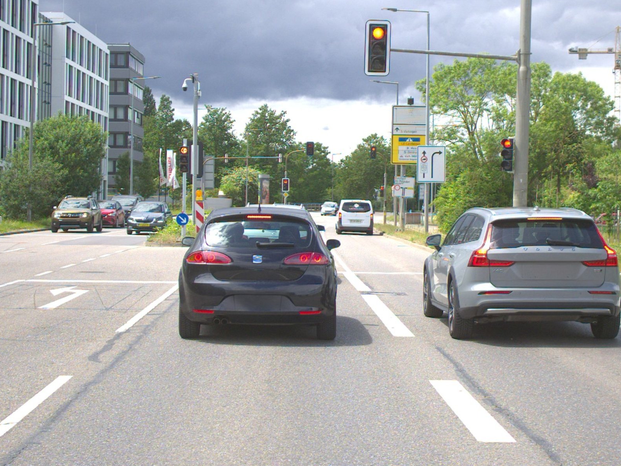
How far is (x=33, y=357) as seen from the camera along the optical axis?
42.2ft

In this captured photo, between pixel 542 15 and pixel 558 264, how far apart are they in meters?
21.7

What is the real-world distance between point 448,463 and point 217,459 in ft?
4.54

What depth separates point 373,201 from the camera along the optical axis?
230 feet

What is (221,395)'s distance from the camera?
34.9 ft

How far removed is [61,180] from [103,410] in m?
57.7

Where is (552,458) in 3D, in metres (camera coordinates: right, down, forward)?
(1.48, 1.38, 8.23)

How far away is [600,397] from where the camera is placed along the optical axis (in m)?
10.8

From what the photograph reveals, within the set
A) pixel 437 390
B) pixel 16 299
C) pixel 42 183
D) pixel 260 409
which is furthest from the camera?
pixel 42 183

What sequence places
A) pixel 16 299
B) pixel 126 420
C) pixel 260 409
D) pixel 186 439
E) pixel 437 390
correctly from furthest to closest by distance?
1. pixel 16 299
2. pixel 437 390
3. pixel 260 409
4. pixel 126 420
5. pixel 186 439

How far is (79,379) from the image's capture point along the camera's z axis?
11.4 meters

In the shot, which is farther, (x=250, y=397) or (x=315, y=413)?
(x=250, y=397)

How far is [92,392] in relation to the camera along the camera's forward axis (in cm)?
1067

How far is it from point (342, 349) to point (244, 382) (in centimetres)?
281

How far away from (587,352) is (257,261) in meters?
3.57

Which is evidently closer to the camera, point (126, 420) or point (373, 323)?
point (126, 420)

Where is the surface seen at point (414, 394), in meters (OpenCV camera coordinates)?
(0.84, 1.29, 10.80)

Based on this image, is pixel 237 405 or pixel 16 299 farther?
pixel 16 299

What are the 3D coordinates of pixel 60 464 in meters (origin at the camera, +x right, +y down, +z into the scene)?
(-1.45, 1.33, 7.74)

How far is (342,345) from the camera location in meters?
14.4

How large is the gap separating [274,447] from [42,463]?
147 centimetres

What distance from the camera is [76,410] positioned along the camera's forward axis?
982 centimetres

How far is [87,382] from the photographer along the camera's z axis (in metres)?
11.4
